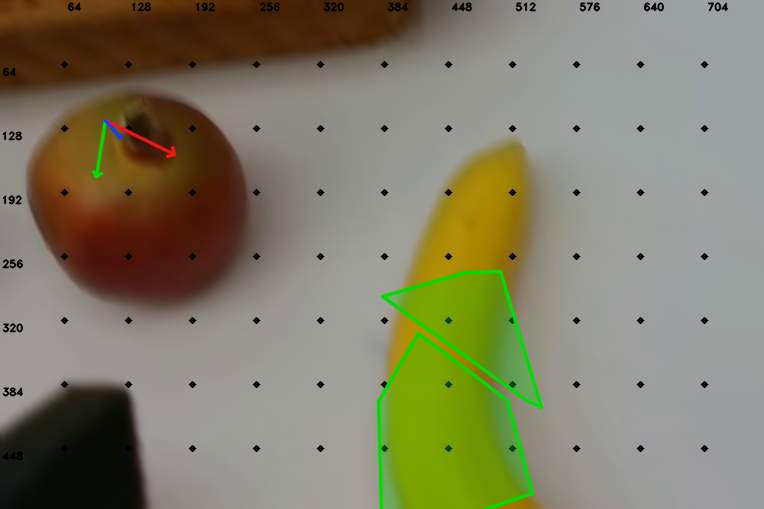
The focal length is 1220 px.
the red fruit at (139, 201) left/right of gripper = left
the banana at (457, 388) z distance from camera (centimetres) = 39.3
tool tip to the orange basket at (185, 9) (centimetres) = 39.8
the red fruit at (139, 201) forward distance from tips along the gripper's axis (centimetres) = 27.3
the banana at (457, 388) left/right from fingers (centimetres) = 3.8 to the left
